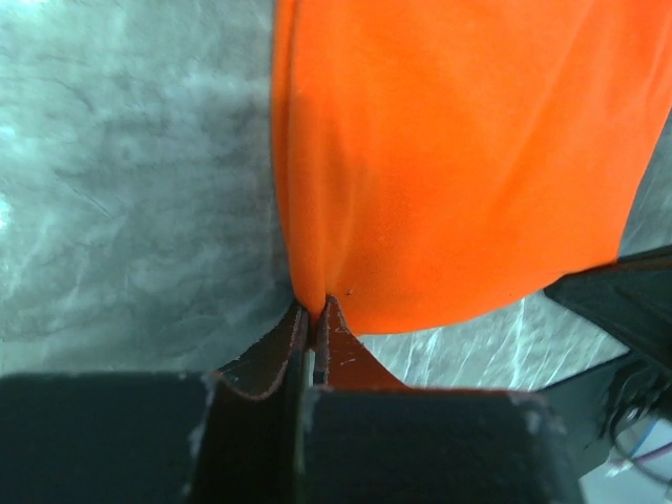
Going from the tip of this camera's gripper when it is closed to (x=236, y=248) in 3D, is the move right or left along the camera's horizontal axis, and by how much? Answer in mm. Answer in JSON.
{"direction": "left", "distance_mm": 26}

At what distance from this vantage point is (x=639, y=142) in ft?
0.75

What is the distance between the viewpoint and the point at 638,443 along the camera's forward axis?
1.489ft

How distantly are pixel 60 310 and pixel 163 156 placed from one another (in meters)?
0.05

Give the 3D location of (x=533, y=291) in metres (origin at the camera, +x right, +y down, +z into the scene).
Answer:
(0.107, 0.020, 0.219)

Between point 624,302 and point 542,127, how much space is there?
0.330 feet

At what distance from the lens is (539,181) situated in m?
0.19

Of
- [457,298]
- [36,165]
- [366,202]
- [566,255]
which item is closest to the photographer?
[36,165]

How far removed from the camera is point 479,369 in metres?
0.23

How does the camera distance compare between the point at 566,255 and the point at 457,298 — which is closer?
the point at 457,298

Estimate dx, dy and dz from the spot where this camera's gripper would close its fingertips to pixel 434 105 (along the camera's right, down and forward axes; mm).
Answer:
(43, -73, 2)

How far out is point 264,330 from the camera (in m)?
0.15

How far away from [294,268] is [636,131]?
213 mm

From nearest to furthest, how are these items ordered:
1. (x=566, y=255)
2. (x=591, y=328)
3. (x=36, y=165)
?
(x=36, y=165)
(x=566, y=255)
(x=591, y=328)

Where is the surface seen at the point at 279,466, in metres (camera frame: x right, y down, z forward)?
(-0.008, 0.032, 0.062)

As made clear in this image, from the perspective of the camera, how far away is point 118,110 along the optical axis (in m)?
0.10

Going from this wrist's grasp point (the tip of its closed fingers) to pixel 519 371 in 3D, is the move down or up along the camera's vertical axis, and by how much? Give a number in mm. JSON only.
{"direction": "down", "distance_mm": 56}

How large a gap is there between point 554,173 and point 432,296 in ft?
0.29

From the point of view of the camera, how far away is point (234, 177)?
0.411 feet

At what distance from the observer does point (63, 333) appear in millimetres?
114

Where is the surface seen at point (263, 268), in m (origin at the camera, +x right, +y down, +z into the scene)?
(-0.024, 0.005, 0.140)

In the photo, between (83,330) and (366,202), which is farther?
(366,202)

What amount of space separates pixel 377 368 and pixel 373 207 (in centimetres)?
7.9

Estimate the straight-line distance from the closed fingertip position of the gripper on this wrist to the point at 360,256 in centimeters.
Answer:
2.4

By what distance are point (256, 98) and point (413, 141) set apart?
61 mm

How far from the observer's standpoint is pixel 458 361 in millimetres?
220
